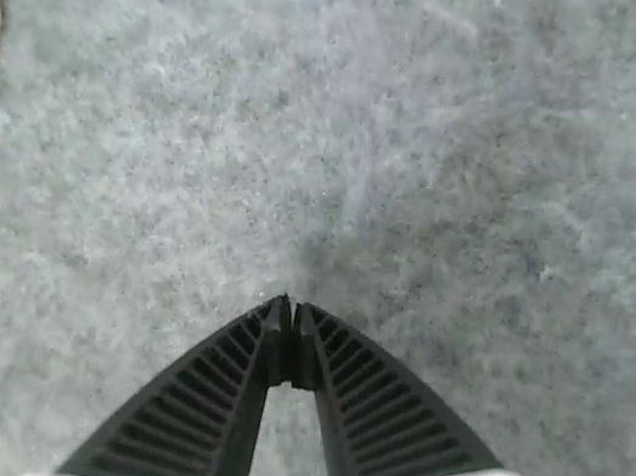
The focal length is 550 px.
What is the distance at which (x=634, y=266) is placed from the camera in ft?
0.44

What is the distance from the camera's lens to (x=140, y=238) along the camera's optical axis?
0.15 m

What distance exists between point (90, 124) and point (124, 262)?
0.04m

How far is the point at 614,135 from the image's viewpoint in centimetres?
13.6

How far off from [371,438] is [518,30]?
109 millimetres

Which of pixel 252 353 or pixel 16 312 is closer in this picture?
pixel 252 353

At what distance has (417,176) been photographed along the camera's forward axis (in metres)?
0.14

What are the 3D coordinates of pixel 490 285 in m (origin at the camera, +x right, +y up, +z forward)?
(0.044, -0.012, 0.137)

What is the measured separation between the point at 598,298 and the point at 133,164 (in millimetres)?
125

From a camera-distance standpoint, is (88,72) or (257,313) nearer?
(257,313)

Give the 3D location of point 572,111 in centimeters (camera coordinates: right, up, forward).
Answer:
(6.5, 3.2, 13.8)

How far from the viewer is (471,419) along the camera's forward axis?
136 millimetres

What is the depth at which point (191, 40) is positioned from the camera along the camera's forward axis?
0.15m

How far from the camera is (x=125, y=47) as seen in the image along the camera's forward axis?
151mm

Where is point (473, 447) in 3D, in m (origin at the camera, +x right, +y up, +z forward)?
(0.024, -0.032, 0.085)

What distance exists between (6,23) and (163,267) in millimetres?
82

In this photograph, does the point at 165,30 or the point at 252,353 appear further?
the point at 165,30

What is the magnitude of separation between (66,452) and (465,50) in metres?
0.15

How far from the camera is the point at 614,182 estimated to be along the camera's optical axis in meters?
0.14

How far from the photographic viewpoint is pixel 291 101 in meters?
0.15
